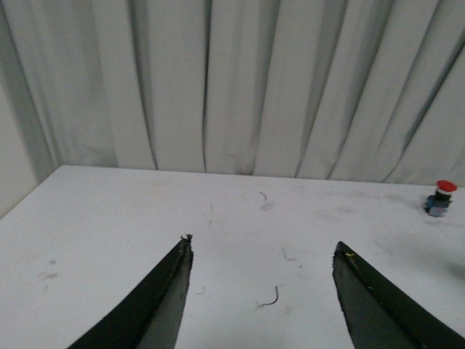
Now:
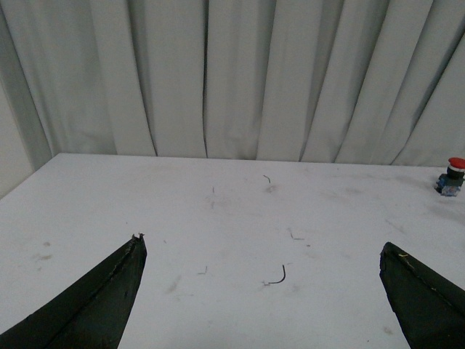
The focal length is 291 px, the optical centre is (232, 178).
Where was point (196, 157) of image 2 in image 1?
[195, 171]
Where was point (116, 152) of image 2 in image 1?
[117, 165]
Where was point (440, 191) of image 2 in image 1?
[428, 211]
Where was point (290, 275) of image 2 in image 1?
[283, 296]
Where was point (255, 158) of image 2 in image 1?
[252, 173]
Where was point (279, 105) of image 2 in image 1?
[276, 125]
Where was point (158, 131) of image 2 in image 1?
[159, 146]
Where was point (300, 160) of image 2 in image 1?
[296, 176]
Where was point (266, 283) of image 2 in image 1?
[260, 305]
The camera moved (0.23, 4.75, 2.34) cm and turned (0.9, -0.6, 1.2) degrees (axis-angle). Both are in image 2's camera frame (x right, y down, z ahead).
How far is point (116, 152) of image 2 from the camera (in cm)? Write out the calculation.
Same point in image 1: (117, 165)
Lens distortion: small
Corrected for the turn = (117, 165) rotated by (-0.9, 0.6, -1.2) degrees = (120, 172)
Shift in y = 172 − 152 = 20 px
Pixels from centre = 172 − 178 = -6 px
Depth = (focal length × move down − pixels from centre × move ahead) ÷ shift = (291 × 4.75 − (-6) × 2.34) ÷ 20 = (1382.25 − (-14.04)) ÷ 20 = 1396.29 ÷ 20 = 69.8 cm
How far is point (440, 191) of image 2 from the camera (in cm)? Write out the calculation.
Same point in image 1: (428, 211)
Lens distortion: small
Corrected for the turn = (428, 211) rotated by (-0.9, 0.6, -1.2) degrees = (434, 212)
Shift in y = 212 − 191 = 21 px
Pixels from centre = 212 − 178 = 34 px
Depth = (focal length × move down − pixels from centre × move ahead) ÷ shift = (291 × 4.75 − 34 × 2.34) ÷ 21 = (1382.25 − 79.56) ÷ 21 = 1302.69 ÷ 21 = 62.0 cm
